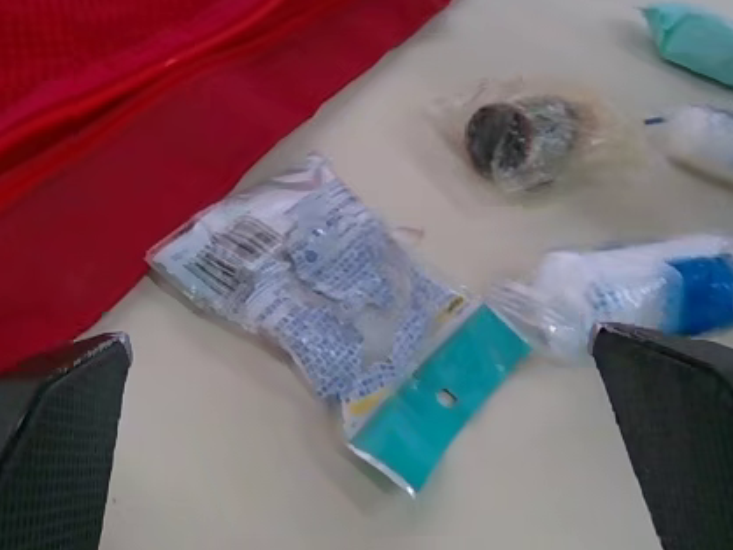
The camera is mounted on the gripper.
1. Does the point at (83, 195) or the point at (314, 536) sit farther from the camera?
the point at (83, 195)
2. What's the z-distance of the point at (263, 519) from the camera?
15.3 centimeters
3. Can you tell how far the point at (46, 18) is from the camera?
22.0 centimeters
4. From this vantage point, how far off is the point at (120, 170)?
19.5 centimeters
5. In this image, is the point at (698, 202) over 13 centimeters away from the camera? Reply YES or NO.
YES
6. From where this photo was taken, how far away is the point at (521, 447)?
19.4 centimeters
